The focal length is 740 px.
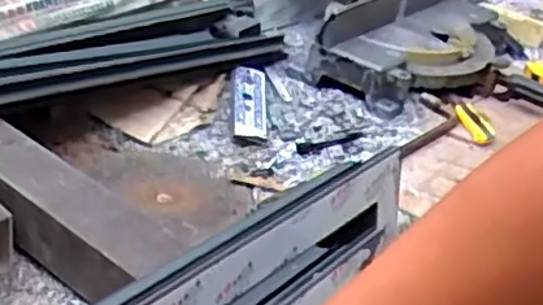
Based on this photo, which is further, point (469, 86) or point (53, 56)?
point (469, 86)

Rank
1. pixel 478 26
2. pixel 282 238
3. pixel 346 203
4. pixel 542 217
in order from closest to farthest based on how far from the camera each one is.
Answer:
pixel 542 217
pixel 282 238
pixel 346 203
pixel 478 26

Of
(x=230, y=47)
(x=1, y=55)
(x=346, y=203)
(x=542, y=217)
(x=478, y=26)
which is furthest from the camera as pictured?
(x=478, y=26)

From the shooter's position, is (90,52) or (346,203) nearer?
(346,203)

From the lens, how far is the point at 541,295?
338mm

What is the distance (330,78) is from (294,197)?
2.271 ft

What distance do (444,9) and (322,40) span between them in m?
0.43

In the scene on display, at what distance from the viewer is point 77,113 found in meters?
1.12

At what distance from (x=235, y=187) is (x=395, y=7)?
60.5 cm

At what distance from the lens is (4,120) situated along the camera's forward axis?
0.96 metres

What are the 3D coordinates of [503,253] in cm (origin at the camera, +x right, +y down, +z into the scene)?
(10.5, 4.6, 33.3)

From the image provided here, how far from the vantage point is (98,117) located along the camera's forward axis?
45.06 inches

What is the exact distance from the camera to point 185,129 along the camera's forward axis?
46.63 inches

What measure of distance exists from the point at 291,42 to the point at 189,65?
0.29 m

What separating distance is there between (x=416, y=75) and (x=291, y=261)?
2.563ft

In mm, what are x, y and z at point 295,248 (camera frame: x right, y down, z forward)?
(20, 82, 624)

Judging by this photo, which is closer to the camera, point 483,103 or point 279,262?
point 279,262

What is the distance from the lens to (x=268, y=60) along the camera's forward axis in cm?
138.3

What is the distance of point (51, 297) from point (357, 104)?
2.250 feet

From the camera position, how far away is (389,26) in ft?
4.70

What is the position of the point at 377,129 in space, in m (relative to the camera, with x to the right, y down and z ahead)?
(0.176, -0.037, 1.243)

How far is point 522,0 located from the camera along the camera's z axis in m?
1.96

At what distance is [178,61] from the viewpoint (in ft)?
4.01
